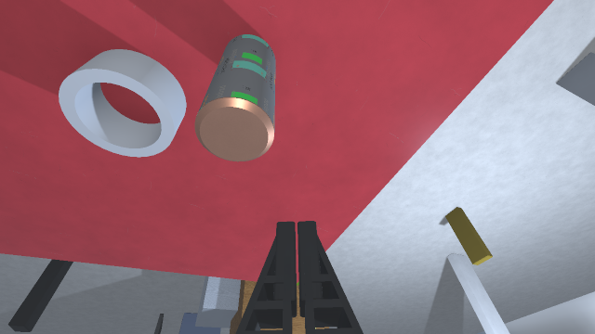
Operator: Compute the depth of the can @ <240, 102> in camera coordinates. Answer in a sentence.
Robot: The scene depth at the can @ <240, 102> is 0.159 m.
Operator: Where along the depth axis is pixel <538, 79>, counting from the camera? Answer in a sentence.
Robot: The distance from the camera to pixel <538, 79> is 1.096 m.
Operator: Looking at this photo, what's the depth of pixel <447, 9>? Answer in a sentence.
Robot: The range from the camera to pixel <447, 9> is 0.248 m.
